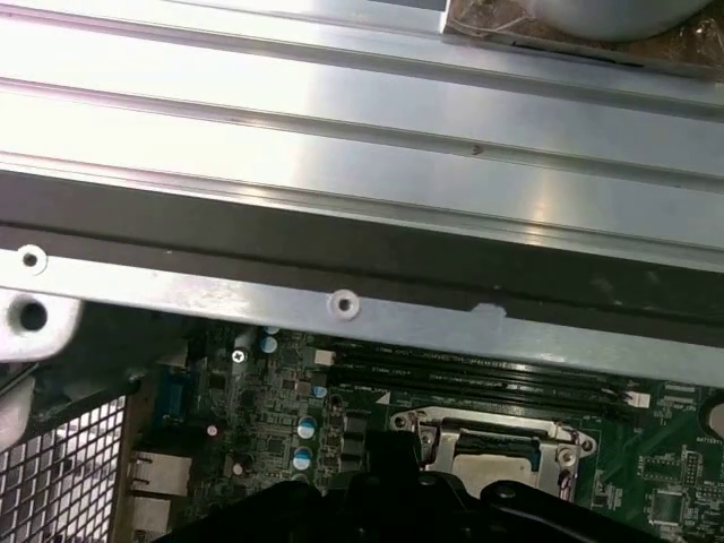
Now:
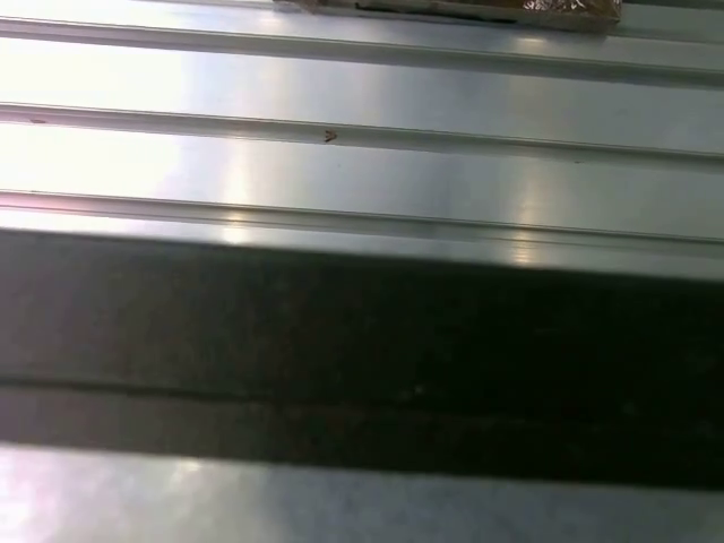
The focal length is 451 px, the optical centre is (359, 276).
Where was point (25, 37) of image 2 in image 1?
[236, 50]
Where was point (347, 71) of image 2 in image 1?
[498, 98]
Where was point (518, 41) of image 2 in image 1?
[641, 82]
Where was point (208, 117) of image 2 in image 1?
[382, 127]
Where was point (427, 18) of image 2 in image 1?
[566, 57]
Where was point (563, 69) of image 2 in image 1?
[675, 108]
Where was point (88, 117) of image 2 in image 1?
[284, 120]
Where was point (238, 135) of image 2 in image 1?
[405, 144]
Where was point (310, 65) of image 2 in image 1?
[468, 90]
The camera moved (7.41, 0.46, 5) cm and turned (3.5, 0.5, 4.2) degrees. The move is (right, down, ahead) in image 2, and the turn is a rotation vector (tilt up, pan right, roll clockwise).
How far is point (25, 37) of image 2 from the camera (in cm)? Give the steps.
Match in image 1: (236, 50)
Lens distortion: small
Corrected for the turn = (236, 50) rotated by (-3.5, -0.5, -4.2) degrees = (220, 92)
Disparity in x = 220 - 25 = 195 px
Pixels from centre = 220 - 359 = -139 px
Depth = (focal length * move right - pixels from centre * move ahead) / disparity = (451 * 7.41 - (-139) * 5) / 195 = (3341.91 - (-695)) / 195 = 4036.91 / 195 = 20.7 cm
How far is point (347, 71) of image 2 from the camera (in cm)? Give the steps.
Match in image 1: (498, 98)
Lens distortion: small
Corrected for the turn = (498, 98) rotated by (-3.5, -0.5, -4.2) degrees = (479, 120)
Disparity in x = 479 - 347 = 132 px
Pixels from centre = 479 - 359 = 120 px
Depth = (focal length * move right - pixels from centre * move ahead) / disparity = (451 * 7.41 - 120 * 5) / 132 = (3341.91 - 600) / 132 = 2741.91 / 132 = 20.8 cm
